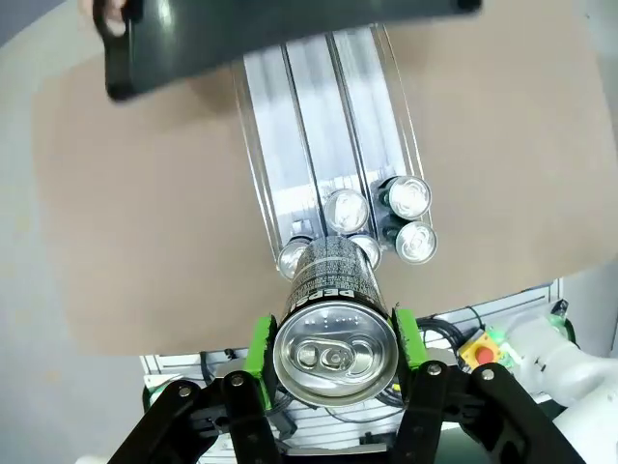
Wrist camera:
A grasp on the can at column 407, row 193 requires a jaw opening of about 2.2 inches.
Along the camera's viewing axis, the red button is 24.6 inches out.
The Euclidean distance from the red button at column 481, row 353 to the can at column 407, row 193 measures 17.1 inches.
